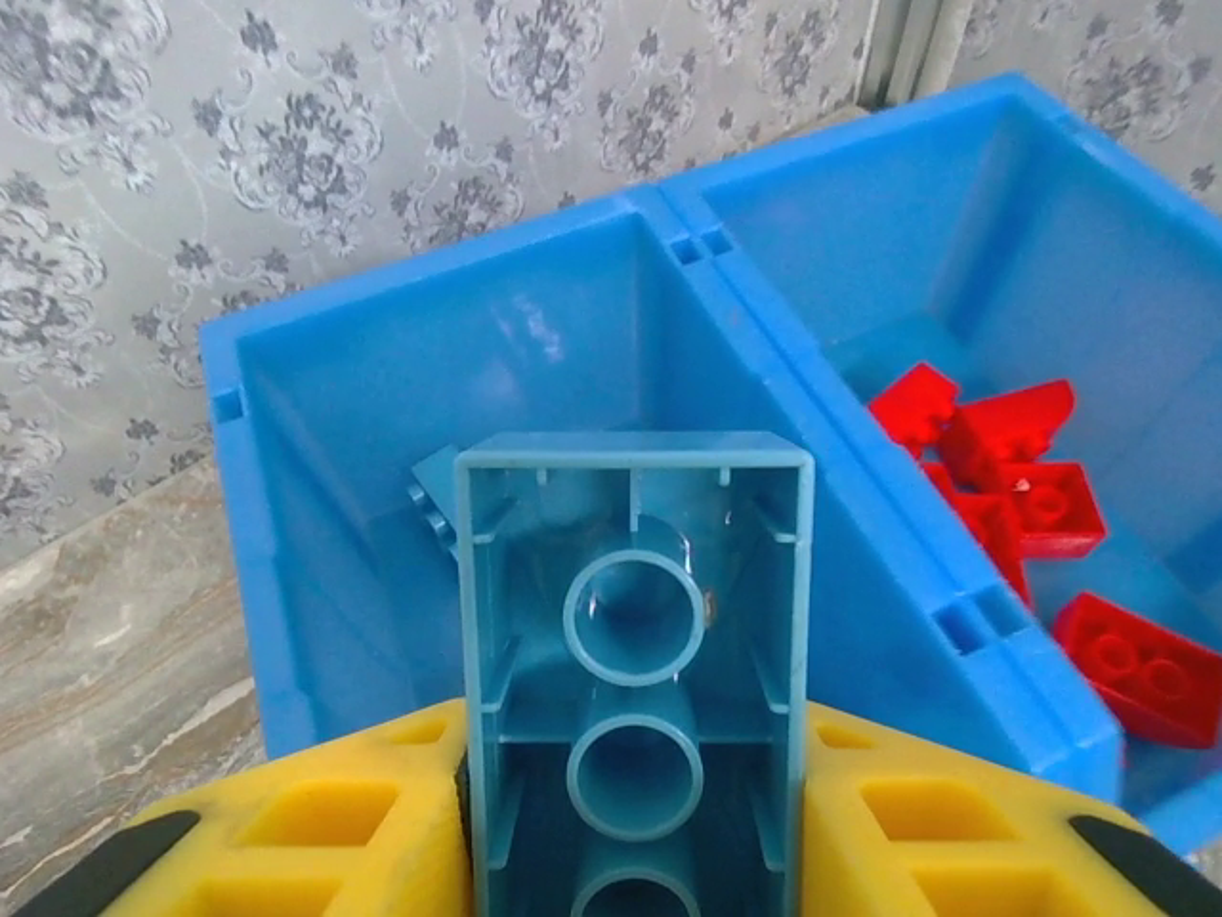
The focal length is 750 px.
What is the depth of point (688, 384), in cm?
26.1
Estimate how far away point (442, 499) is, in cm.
27.8
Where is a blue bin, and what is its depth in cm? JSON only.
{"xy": [969, 230], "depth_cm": 31.6}
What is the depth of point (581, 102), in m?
0.36
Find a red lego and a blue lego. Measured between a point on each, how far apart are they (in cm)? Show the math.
Red lego: at (913, 409), depth: about 29.3 cm
Blue lego: at (600, 606), depth: about 8.4 cm
Gap across the image: about 12.3 cm
Depth gap = 29.3 - 8.4 = 20.9 cm
Total distance = sqrt(gap across the image^2 + depth gap^2) = sqrt(12.3^2 + 20.9^2) = 24.3 cm
